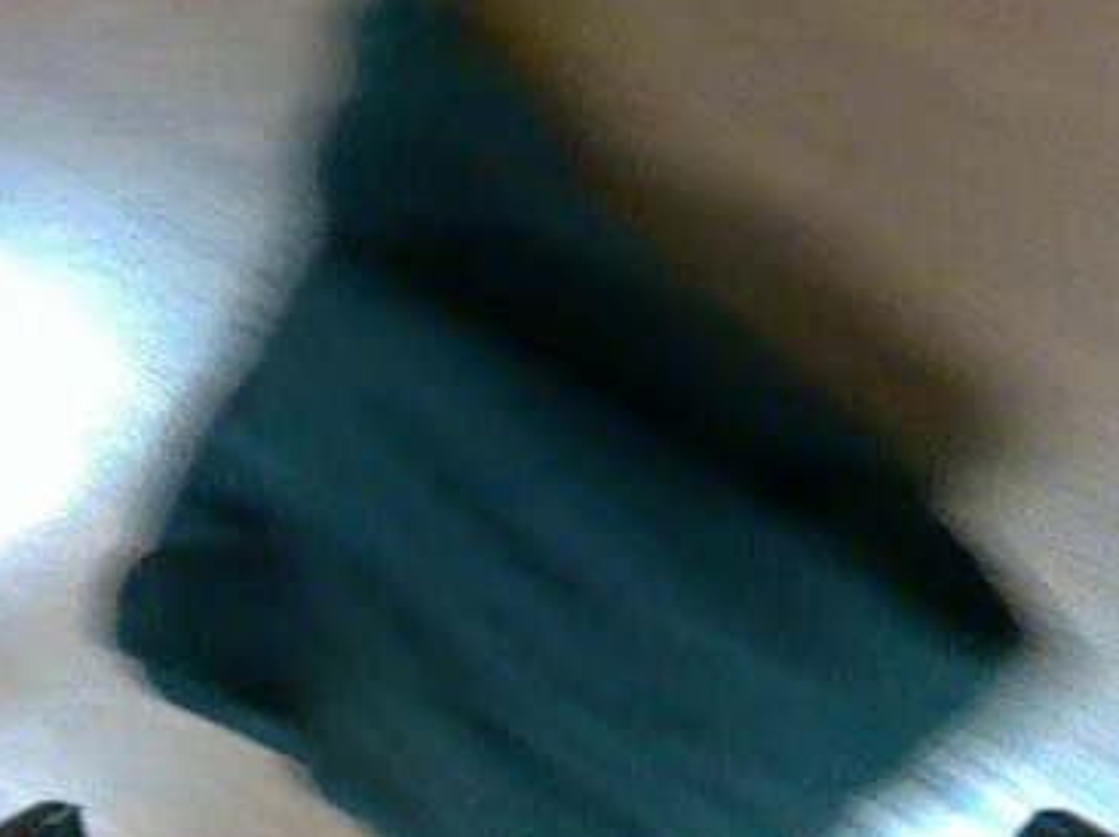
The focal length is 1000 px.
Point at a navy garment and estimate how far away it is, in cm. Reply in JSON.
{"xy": [553, 577], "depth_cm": 18.7}
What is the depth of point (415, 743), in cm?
20.6
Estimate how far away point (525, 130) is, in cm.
21.3
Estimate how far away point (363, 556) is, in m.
0.206
